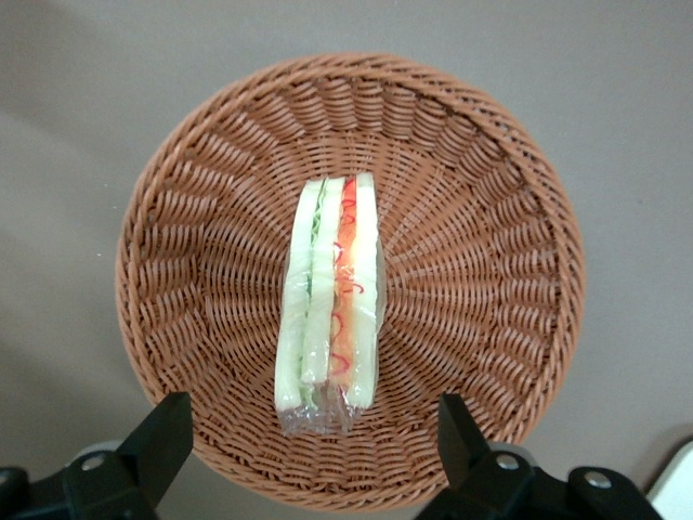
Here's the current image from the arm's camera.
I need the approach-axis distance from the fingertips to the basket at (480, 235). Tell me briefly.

Roughly 141 mm.

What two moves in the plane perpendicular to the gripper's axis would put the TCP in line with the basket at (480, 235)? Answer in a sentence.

You'd move 105 mm to the right and 51 mm up.

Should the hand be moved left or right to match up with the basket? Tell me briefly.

Right, as far as I can tell.

